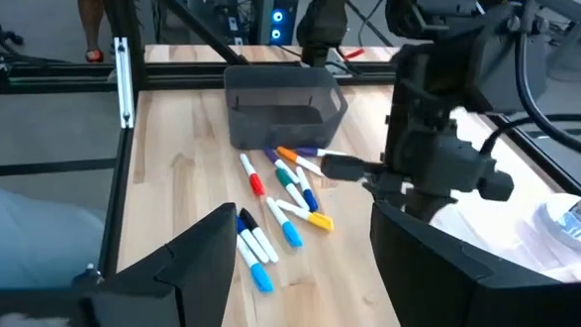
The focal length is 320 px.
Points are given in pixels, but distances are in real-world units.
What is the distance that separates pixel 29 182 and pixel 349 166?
1.609 metres

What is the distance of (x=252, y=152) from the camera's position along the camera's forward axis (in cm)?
53.5

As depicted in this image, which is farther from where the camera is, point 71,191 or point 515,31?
point 71,191

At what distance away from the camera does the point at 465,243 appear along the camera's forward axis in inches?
3.02

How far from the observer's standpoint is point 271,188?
48.6 cm

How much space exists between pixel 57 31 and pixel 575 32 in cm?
412.6

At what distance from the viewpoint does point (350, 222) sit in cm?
46.4

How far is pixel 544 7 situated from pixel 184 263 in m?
3.982

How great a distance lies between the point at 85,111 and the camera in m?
1.726

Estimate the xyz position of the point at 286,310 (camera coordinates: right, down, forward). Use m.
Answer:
(-0.005, 0.167, 0.365)

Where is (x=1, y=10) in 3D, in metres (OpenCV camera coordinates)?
(-2.220, -1.174, 2.377)

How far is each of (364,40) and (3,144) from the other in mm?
2741

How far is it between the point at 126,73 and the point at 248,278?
0.396 meters

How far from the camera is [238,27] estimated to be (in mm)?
2142

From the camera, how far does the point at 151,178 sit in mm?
466

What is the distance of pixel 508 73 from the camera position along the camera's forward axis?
9.46 inches

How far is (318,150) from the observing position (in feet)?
1.801

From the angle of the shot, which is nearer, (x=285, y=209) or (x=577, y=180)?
(x=285, y=209)

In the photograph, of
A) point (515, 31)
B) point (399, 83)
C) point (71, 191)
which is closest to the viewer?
point (515, 31)

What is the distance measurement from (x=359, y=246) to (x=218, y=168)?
0.238 m

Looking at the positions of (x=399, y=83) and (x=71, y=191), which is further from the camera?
(x=71, y=191)

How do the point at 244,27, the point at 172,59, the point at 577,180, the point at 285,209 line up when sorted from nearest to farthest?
the point at 285,209 < the point at 577,180 < the point at 172,59 < the point at 244,27

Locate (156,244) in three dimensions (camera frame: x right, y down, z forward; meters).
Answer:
(-0.167, 0.101, 0.396)
